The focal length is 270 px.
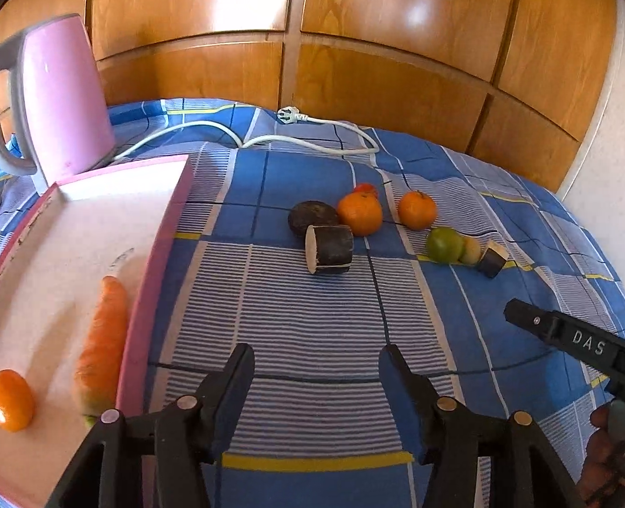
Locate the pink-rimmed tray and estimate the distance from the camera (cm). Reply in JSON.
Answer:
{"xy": [149, 278], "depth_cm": 13.7}

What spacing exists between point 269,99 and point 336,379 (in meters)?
0.441

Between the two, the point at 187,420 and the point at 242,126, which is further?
the point at 242,126

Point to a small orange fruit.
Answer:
(11, 405)

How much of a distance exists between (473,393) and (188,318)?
0.185 meters

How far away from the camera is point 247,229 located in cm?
21.7

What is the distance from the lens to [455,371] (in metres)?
0.146

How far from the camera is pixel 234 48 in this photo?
0.340m

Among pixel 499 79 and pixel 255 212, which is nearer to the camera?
pixel 255 212

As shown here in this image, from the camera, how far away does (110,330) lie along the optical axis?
4.33 inches

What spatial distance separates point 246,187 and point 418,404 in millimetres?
239

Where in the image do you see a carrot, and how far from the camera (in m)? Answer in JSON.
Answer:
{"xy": [104, 345], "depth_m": 0.101}

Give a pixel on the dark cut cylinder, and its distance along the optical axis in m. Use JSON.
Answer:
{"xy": [329, 249], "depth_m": 0.175}

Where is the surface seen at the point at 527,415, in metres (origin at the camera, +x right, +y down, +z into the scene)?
(0.066, 0.048, 0.053)

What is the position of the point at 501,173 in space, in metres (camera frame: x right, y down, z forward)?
(0.382, -0.173, 0.443)

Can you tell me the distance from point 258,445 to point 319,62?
48.9 cm

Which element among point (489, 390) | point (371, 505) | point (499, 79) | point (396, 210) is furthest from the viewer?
point (499, 79)

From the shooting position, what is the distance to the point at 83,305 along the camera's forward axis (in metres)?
0.140

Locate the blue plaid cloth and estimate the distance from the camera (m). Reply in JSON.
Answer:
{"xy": [318, 314], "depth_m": 0.168}

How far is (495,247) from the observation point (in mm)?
212

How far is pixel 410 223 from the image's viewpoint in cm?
24.5

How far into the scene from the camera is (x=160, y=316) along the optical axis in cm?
14.7
